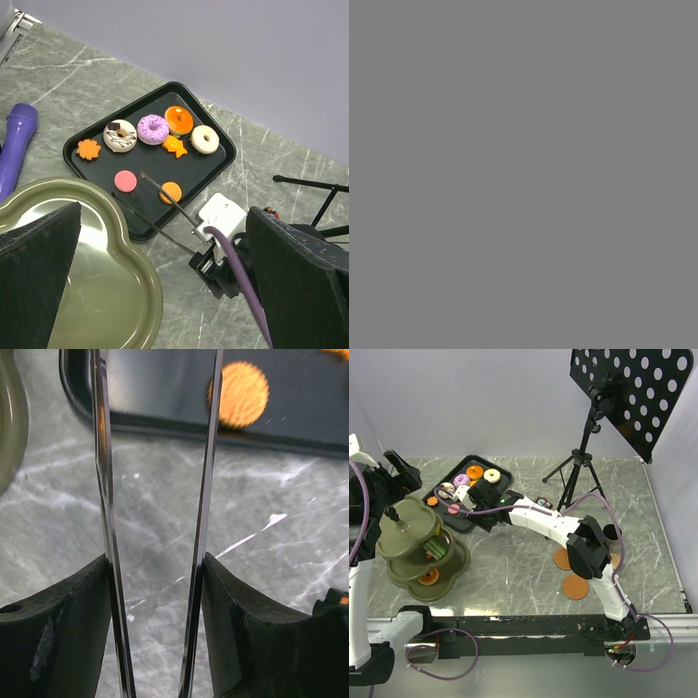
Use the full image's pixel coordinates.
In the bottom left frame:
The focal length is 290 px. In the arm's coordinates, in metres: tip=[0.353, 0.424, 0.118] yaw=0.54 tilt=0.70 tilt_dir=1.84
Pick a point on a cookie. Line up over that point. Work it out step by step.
Cookie: pixel (244, 394)
Going straight down, the gripper lands at: (138, 521)
Error right in the picture ≈ 0.084 m
Error up in the picture ≈ 0.101 m
Picture right, in the arm's axes = (cos(yaw), sin(yaw)) = (cos(0.54), sin(0.54)) = (0.858, 0.514)
Picture up, in the arm's axes = (-sin(yaw), cos(yaw)) = (-0.514, 0.858)
Move = error right × picture right + error up × picture up = 0.084 × (0.858, 0.514) + 0.101 × (-0.514, 0.858) = (0.020, 0.130) m
New position = tip + move = (0.353, 0.424) + (0.020, 0.130) = (0.373, 0.554) m
Length of the move = √(0.020² + 0.130²) = 0.132 m
Already lined up (within 0.02 m)? 0.132 ≥ 0.02, so no
